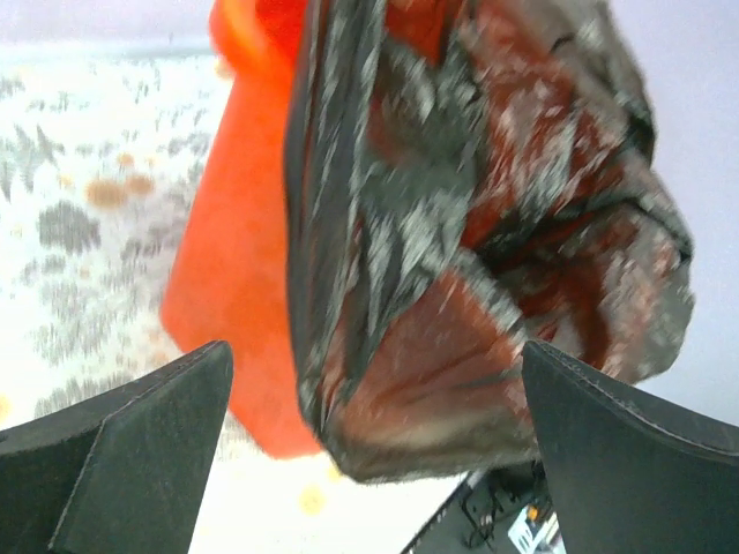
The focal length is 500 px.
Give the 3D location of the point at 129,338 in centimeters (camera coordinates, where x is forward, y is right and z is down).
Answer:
(51.4, -24.5, 6.3)

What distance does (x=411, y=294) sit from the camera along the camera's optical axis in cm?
22.4

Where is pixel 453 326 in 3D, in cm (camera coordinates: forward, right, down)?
(22.9, 3.9, 2.3)

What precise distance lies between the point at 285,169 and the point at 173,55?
1.988 ft

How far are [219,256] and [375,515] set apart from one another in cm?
35.7

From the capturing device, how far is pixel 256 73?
241mm

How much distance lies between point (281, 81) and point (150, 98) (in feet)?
1.66

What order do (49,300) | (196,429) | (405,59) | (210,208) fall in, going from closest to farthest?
(196,429) < (405,59) < (210,208) < (49,300)

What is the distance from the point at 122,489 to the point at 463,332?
0.17 metres

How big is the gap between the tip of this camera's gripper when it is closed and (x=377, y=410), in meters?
0.10

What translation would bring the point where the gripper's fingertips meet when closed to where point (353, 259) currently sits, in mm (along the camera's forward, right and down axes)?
(62, -10, -28)

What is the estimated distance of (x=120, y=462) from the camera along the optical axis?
8.7 cm

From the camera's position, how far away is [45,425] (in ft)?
0.28

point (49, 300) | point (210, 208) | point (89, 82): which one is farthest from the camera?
point (89, 82)

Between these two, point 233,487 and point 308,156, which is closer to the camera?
point 308,156

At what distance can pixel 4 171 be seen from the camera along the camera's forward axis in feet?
1.72

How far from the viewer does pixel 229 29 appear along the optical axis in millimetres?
239

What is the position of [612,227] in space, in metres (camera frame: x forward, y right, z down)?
(0.344, 0.172, -0.035)

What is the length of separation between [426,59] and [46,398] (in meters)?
0.43

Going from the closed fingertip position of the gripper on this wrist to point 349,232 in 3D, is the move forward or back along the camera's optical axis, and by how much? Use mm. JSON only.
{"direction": "forward", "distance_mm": 59}

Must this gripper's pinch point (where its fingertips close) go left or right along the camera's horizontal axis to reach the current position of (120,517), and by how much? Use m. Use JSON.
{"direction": "left", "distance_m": 0.047}

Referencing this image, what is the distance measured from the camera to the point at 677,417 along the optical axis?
0.277 feet

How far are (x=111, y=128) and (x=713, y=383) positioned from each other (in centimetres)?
93.6

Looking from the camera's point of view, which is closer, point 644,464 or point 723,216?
point 644,464

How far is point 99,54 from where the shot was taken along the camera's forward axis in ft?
2.13

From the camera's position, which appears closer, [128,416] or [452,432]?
[128,416]

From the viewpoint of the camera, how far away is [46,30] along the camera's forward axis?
0.60 metres
